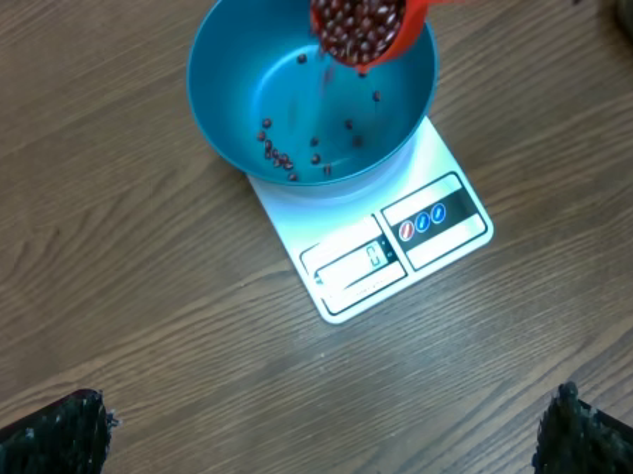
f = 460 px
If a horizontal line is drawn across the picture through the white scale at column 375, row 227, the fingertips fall below it.
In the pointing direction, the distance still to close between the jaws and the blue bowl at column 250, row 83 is 313 mm.
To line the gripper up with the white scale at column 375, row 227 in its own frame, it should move 35 mm right and 67 mm down.
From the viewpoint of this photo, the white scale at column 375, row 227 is 360 mm away.
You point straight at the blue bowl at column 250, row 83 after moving 64 mm left and 34 mm up.
